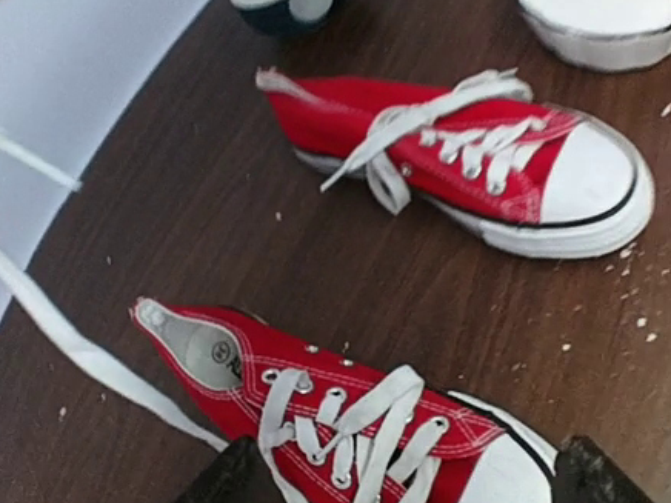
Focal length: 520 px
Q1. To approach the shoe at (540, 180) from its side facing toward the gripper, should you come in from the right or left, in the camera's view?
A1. left

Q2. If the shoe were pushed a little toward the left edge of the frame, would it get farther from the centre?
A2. no

